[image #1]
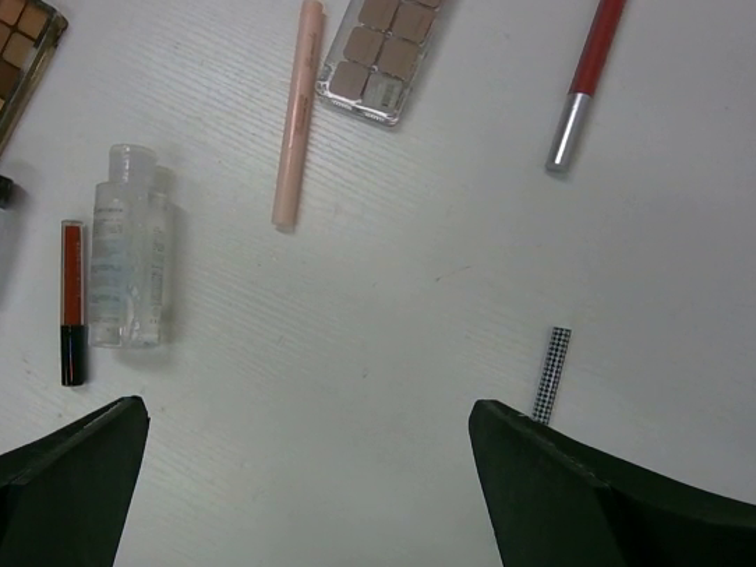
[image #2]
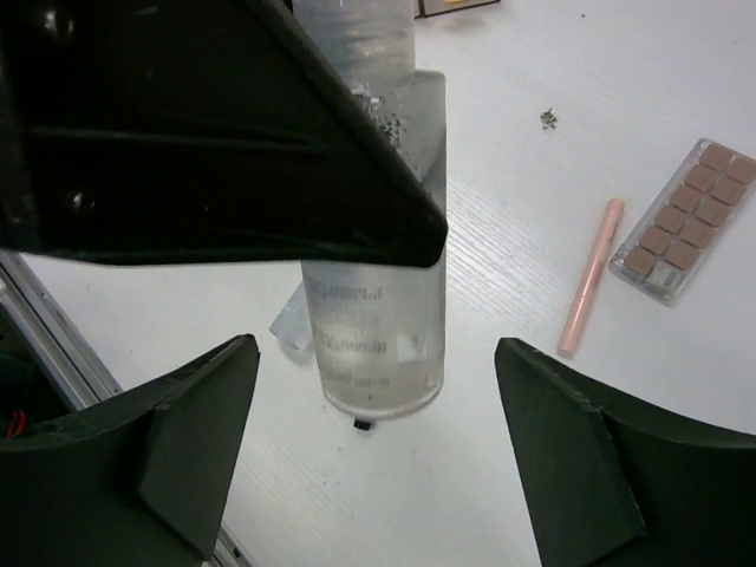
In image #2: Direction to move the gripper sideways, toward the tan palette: right.
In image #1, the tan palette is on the left.
